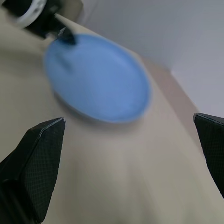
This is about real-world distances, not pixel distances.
The straight-line distance between the point at (x=58, y=163) and the point at (x=33, y=172) is 3 cm.
Measured point to point, the point at (x=29, y=146) and the point at (x=24, y=205) are 2 cm apart.
The depth at the point at (x=24, y=205) is 6 cm.
The distance between the camera and the point at (x=60, y=119) comes out to 10 cm.
Measured from the camera, the farther of the point at (x=29, y=146) and the point at (x=58, y=163) is the point at (x=58, y=163).
The point at (x=64, y=115) is at a depth of 28 cm.
